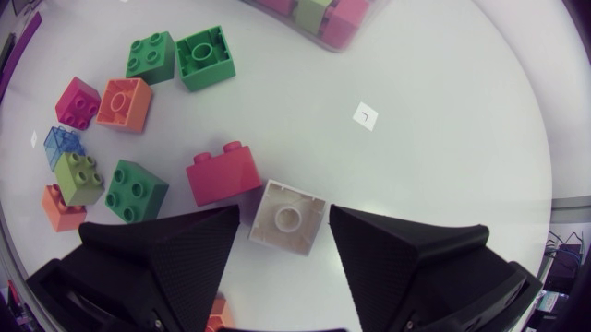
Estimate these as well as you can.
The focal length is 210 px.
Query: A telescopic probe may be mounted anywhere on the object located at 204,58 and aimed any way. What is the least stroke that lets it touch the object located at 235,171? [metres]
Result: 0.044 m
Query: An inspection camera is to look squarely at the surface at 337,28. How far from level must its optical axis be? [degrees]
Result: 3 degrees
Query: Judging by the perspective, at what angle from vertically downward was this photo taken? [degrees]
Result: 10 degrees
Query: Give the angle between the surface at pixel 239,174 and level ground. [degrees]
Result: 1 degree
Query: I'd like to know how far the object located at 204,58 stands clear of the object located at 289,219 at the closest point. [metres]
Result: 0.066 m
